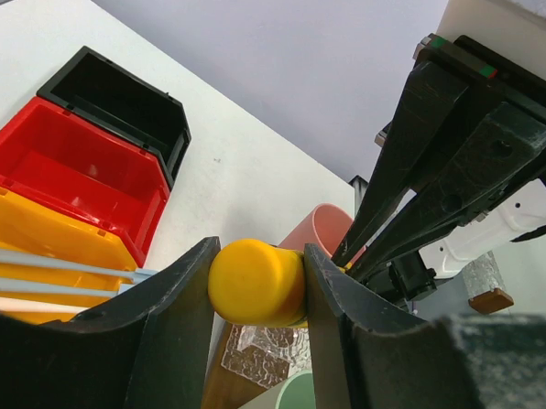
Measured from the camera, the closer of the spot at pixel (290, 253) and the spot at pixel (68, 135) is the spot at pixel (290, 253).
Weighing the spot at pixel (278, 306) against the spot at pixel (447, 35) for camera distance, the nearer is the spot at pixel (278, 306).
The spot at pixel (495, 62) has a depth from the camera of fourteen centimetres.
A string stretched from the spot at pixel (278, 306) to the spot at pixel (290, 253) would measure two centimetres.
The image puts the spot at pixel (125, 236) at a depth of thirty-six centimetres.
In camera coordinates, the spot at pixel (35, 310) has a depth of thirty-one centimetres.
